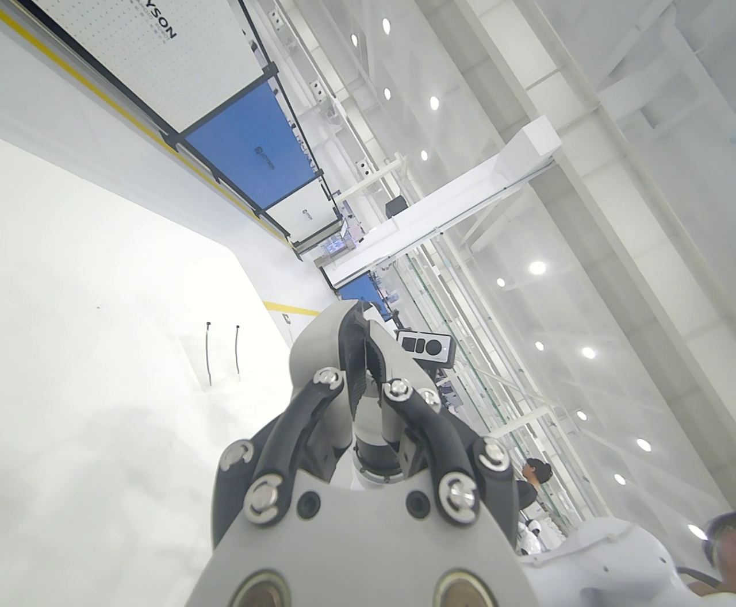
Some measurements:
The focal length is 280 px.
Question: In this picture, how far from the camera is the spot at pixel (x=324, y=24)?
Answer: Somewhere near 174.2 inches.

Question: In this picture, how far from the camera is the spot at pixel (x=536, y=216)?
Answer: Somewhere near 118.2 inches.

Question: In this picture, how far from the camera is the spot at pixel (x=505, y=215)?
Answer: Somewhere near 136.3 inches.

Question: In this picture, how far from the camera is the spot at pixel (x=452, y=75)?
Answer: Somewhere near 117.3 inches.

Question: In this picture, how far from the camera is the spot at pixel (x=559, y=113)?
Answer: Somewhere near 84.7 inches.

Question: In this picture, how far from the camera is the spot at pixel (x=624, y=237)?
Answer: Somewhere near 80.9 inches.

